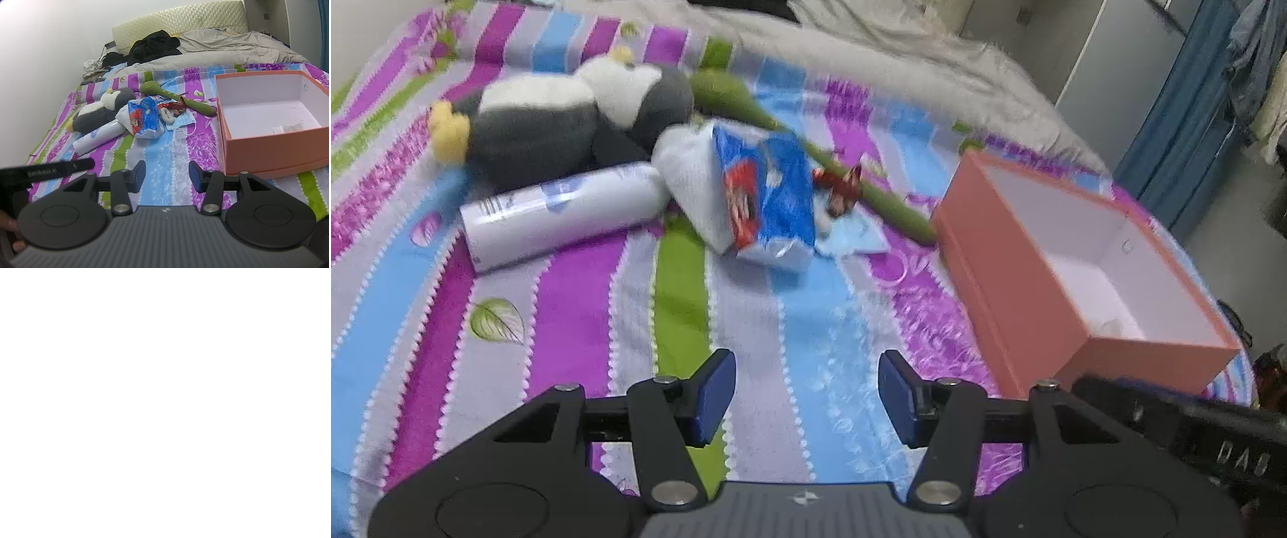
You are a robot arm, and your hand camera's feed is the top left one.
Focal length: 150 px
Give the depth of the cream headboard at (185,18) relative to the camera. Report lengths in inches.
61.9 in
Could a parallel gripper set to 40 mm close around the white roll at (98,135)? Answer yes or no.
no
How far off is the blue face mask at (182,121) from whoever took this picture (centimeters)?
48.9 cm
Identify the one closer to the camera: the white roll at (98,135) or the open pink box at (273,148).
the open pink box
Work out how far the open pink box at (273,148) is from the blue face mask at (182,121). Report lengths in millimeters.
317 mm
